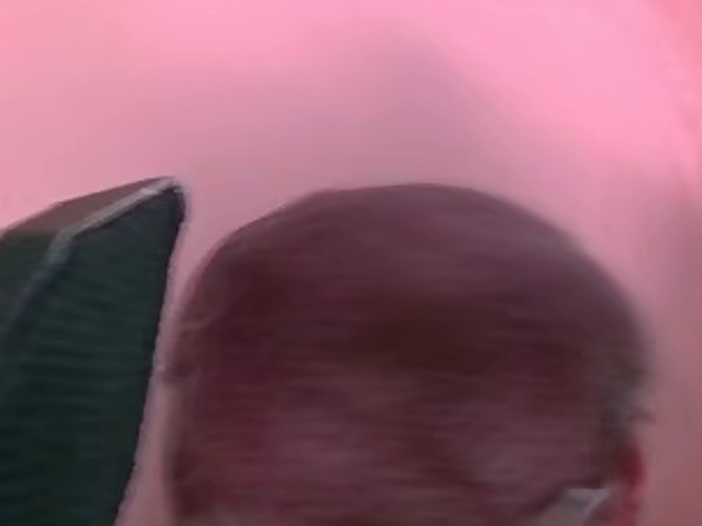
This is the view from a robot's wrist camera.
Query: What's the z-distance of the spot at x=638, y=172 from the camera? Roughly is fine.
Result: 17 cm
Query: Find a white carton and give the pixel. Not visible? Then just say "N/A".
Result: N/A
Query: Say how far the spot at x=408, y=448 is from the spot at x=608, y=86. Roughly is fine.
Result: 11 cm
